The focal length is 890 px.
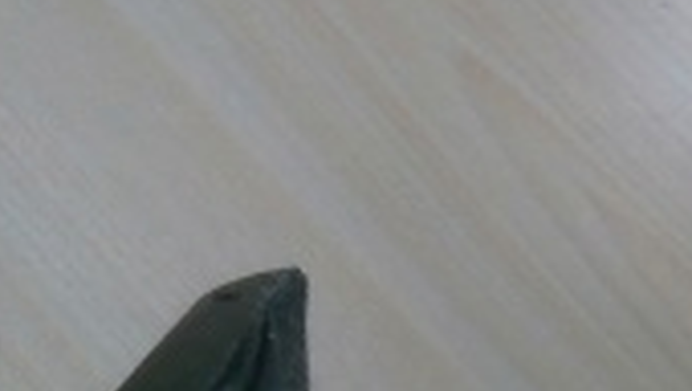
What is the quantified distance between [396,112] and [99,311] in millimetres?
85

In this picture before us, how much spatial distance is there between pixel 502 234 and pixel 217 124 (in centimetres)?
7.0

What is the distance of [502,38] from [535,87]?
17 mm

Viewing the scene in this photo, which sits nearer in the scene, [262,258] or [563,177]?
[262,258]

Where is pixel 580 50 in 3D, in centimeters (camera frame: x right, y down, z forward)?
(6.7, -4.1, 24.9)

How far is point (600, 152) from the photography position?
231 millimetres

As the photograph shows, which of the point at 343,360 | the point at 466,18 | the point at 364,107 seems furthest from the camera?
the point at 466,18

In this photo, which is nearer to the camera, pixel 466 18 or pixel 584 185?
pixel 584 185

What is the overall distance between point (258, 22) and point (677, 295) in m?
0.124

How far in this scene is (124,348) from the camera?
0.177 m

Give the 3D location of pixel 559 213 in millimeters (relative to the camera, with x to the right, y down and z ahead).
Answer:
(54, 4, 217)

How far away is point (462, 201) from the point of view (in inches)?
8.36

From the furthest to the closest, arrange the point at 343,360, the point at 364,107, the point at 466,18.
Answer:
the point at 466,18
the point at 364,107
the point at 343,360

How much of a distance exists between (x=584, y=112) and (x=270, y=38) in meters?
0.084

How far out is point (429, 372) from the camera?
0.615 feet

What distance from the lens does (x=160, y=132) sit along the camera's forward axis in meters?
0.204

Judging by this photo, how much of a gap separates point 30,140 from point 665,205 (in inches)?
6.00

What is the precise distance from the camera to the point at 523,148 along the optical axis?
0.739ft

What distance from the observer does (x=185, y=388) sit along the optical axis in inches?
3.02

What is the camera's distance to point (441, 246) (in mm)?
205

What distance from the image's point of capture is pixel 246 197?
0.200 meters

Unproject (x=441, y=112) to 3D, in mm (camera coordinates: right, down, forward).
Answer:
(25, -21, 225)

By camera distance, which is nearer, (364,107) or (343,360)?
(343,360)
